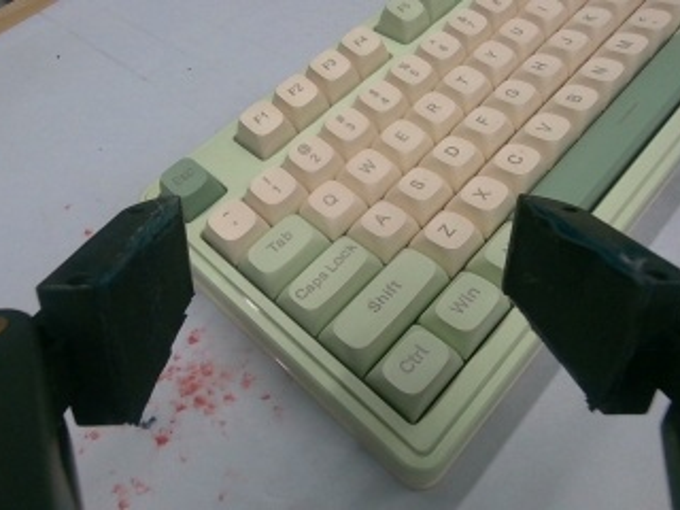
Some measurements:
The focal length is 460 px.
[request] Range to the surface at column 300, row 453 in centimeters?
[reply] about 14.4cm
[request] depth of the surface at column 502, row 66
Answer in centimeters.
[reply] about 18.4cm
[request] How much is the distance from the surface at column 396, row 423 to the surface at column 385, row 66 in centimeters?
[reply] about 14.5cm
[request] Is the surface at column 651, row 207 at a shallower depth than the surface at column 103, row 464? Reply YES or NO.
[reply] NO
